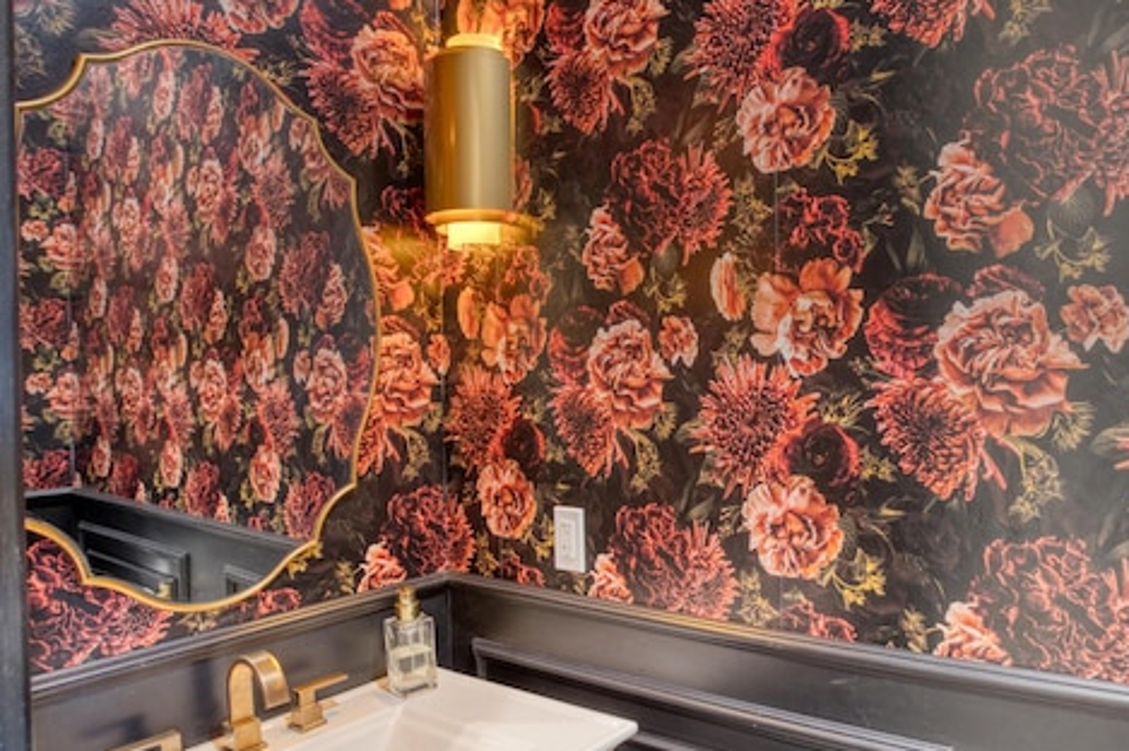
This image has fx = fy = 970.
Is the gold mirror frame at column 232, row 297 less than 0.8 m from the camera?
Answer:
no
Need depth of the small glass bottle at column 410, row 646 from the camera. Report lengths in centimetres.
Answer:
157.0 cm
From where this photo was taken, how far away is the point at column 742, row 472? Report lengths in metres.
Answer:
1.407 m
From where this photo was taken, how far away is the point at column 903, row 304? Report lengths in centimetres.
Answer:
125.5 cm
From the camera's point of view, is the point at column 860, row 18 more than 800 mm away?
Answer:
yes
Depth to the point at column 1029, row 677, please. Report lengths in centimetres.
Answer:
119.5 cm
